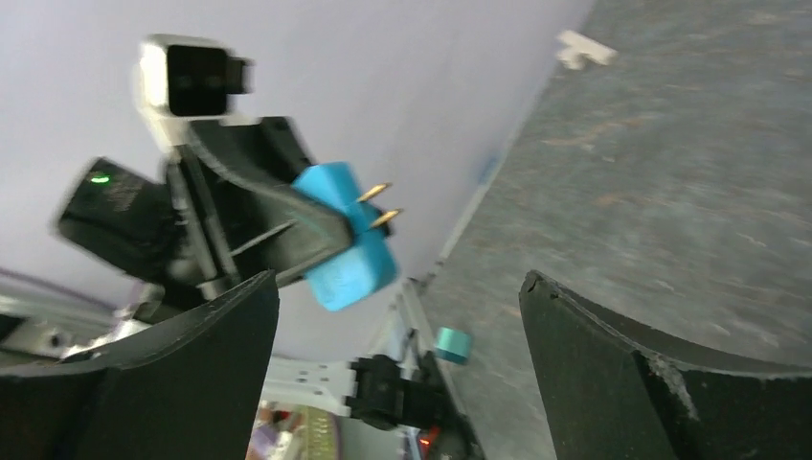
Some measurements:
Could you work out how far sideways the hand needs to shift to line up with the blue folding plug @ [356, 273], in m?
left by 0.02 meters

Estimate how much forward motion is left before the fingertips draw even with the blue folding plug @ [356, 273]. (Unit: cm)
around 2 centimeters

